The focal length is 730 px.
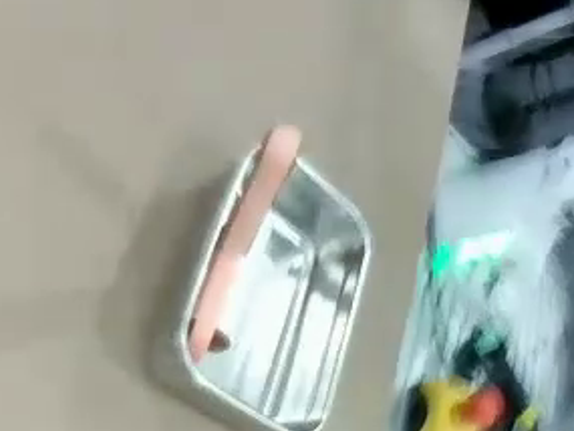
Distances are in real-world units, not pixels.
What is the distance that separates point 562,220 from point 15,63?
70.8 cm

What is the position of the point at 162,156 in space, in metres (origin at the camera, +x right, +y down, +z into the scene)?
(-0.087, -0.042, 0.504)

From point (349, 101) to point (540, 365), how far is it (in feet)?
2.169

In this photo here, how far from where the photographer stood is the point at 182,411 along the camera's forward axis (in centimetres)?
45.7

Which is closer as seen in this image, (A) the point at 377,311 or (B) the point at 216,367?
(B) the point at 216,367

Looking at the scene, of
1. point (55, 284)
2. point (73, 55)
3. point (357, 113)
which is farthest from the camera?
point (357, 113)

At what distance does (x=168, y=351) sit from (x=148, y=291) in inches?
2.30

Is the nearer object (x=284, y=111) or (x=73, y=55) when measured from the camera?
(x=73, y=55)

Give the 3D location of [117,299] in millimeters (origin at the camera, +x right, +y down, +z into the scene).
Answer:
(-106, 51, 447)

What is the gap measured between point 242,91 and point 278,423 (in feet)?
0.878

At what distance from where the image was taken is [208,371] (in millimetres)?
481

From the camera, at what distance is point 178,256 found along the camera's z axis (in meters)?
0.491

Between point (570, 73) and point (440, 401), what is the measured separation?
222.8 centimetres

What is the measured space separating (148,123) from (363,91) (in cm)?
25.9

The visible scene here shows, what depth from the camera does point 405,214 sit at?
68.8cm

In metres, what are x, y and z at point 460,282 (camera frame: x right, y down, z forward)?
(0.236, 0.090, 0.977)

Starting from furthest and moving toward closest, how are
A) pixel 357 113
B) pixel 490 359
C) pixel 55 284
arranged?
pixel 490 359 → pixel 357 113 → pixel 55 284

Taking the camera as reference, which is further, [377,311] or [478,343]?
[478,343]

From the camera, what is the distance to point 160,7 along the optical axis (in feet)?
1.771

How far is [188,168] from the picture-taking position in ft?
1.701

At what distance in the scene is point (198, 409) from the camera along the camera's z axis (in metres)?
0.465

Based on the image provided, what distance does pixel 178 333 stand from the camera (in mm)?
406

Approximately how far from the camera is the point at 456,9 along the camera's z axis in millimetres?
891
